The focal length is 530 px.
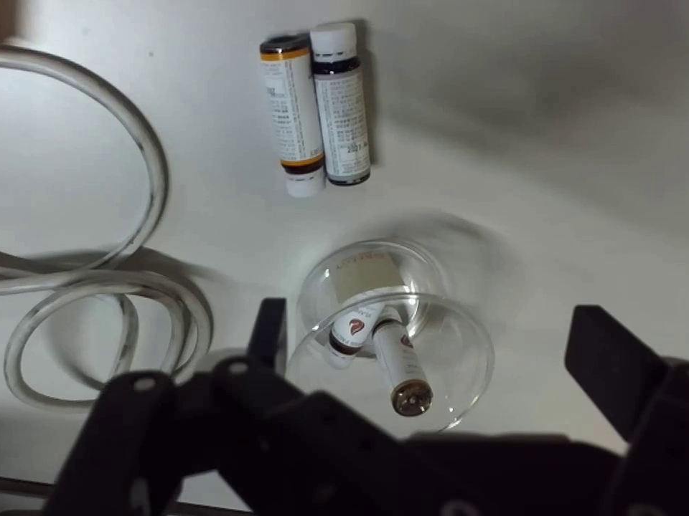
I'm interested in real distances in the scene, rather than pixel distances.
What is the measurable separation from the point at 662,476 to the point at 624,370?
0.058 m

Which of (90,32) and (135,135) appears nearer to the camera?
(90,32)

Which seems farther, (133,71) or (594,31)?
(594,31)

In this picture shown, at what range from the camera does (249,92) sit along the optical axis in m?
0.272

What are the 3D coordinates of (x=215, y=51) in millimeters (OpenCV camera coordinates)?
(-64, -102, 260)

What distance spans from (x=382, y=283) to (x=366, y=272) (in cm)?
1.5

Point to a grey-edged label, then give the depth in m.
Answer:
[341,118], 0.264 m

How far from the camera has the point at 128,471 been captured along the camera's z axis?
84 mm

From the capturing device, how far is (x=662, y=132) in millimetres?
321

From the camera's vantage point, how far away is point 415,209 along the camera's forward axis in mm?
323

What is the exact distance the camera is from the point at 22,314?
31.7cm

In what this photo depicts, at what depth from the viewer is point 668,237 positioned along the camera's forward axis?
364 mm

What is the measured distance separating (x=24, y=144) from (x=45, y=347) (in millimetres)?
136

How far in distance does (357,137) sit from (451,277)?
130 millimetres

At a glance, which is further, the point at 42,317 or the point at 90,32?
the point at 42,317

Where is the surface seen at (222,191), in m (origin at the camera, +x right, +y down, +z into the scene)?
(-0.070, -0.038, 0.298)

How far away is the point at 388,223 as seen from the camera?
32.6cm

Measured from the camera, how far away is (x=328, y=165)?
0.928 feet
